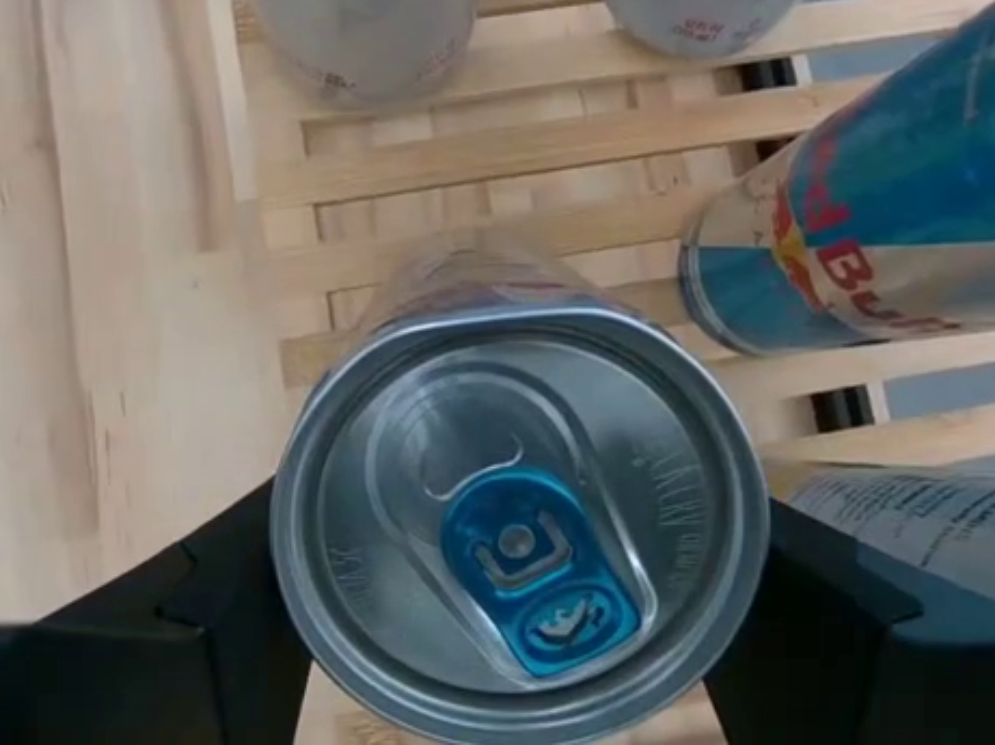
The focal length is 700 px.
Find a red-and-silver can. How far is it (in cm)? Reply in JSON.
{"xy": [365, 24], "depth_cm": 16.9}
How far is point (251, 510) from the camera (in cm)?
8.4
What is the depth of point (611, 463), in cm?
7.5
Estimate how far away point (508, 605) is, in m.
0.075
